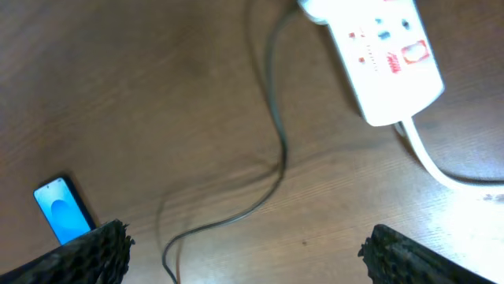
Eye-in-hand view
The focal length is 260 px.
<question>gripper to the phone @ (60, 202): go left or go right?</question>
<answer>left</answer>
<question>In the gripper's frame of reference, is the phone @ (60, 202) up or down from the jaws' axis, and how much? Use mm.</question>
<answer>161 down</answer>
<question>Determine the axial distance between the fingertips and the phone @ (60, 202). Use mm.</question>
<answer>222</answer>
